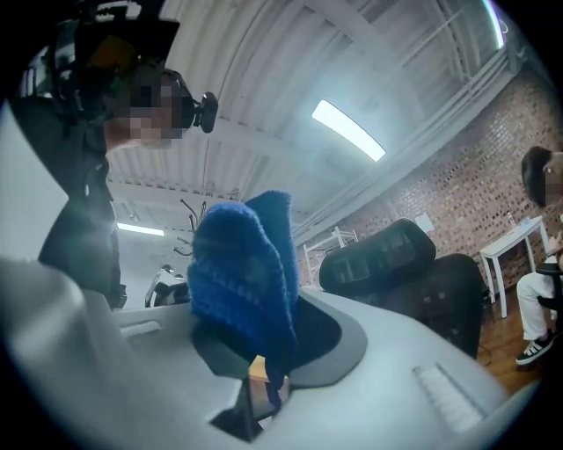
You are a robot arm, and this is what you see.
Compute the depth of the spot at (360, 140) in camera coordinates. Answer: 1.22 metres, roughly.
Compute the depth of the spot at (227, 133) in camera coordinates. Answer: 1.35 metres, roughly.
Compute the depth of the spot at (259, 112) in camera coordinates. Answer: 1.36 metres, roughly.
